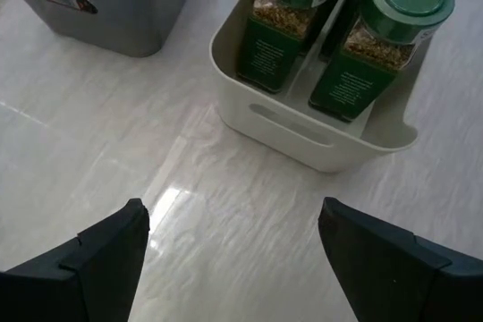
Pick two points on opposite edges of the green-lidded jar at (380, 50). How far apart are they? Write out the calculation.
Physical size ≈ 4.3 cm
Edge pixels: (352, 26), (403, 70)
Size in pixels = √((403 - 352)² + (70 - 26)²) = 67 px
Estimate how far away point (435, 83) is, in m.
0.266
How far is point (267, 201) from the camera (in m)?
0.236
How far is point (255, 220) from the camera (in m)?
0.232
